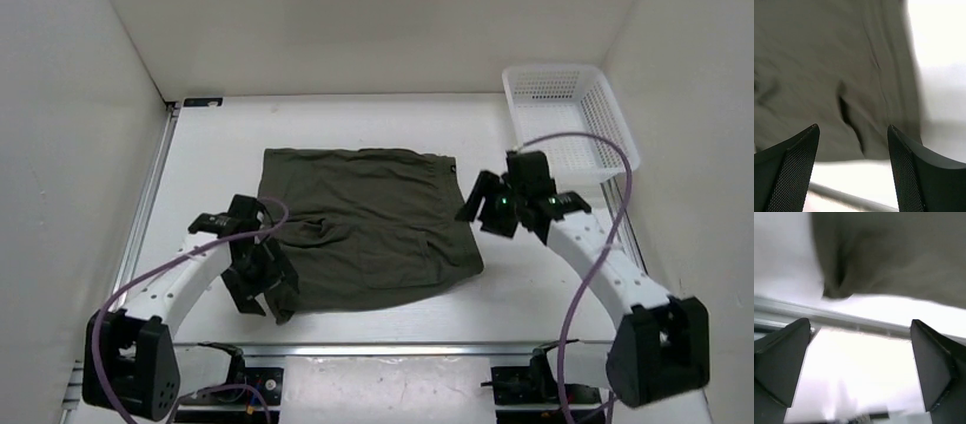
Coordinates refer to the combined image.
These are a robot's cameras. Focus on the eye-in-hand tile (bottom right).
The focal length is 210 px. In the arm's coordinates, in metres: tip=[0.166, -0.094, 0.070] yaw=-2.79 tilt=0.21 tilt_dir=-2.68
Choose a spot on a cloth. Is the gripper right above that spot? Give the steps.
Cloth: at (928, 241)
Going straight down, the gripper lands at: (849, 279)
Error right in the picture ≈ 0.069 m
Error up in the picture ≈ 0.026 m
Picture right, in the arm's axes = (cos(yaw), sin(yaw)) = (cos(-2.79), sin(-2.79)) = (-0.939, -0.344)
Picture up, in the arm's axes = (-sin(yaw), cos(yaw)) = (0.344, -0.939)
Move = error right × picture right + error up × picture up = 0.069 × (-0.939, -0.344) + 0.026 × (0.344, -0.939) = (-0.056, -0.048) m
Goal = tip + move = (0.166, -0.094) + (-0.056, -0.048) = (0.110, -0.142) m
Distance to move = √((-0.056)² + (-0.048)²) = 0.074 m
Lined up (within 0.02 m)? 0.074 ≥ 0.02, so no
